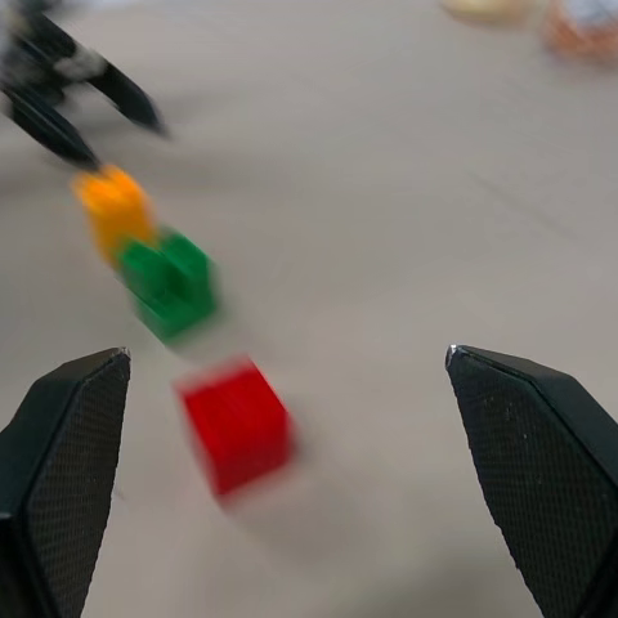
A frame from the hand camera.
Q: the red cube at pixel (240, 421) broader than 0.48 inches
A: yes
Q: How far into the scene is the red cube at pixel (240, 421), counting from the camera? No need to be exact.
A: The red cube at pixel (240, 421) sits about 6 inches away.
